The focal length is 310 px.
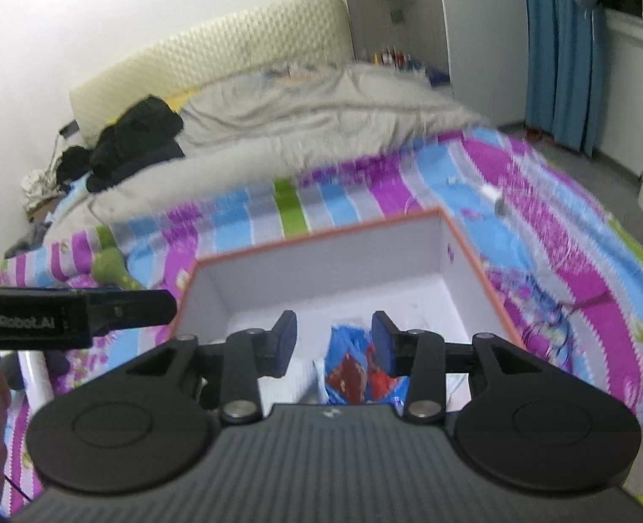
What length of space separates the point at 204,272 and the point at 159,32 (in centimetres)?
185.1

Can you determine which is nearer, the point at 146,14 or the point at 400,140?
the point at 400,140

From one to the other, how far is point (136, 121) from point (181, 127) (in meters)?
0.180

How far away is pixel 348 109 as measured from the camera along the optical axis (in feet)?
2.726

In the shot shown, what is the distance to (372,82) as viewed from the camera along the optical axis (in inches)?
38.71

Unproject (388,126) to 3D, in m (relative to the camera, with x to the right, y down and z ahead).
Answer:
(0.164, -0.333, 0.718)

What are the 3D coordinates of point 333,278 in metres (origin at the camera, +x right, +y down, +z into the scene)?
(0.017, 0.023, 0.446)

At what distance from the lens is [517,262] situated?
1.379 ft

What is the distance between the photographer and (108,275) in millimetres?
590

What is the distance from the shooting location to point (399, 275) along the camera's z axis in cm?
44.7

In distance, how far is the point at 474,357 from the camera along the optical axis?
0.079 metres

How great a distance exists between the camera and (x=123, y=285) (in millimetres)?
567

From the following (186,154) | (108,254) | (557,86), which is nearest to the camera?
(108,254)

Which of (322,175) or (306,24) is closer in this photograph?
(322,175)

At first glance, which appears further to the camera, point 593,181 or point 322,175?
point 593,181

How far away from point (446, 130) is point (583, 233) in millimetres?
459

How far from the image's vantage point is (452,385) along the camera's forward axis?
1.036ft

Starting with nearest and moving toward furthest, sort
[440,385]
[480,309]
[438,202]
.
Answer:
[440,385] → [480,309] → [438,202]

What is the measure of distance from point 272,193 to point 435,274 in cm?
39.0

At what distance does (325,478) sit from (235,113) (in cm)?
109.5

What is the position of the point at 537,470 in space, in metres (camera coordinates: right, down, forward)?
(0.035, 0.036, 0.034)

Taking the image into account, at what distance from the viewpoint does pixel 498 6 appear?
1211 mm

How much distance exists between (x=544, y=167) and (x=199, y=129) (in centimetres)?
103.0
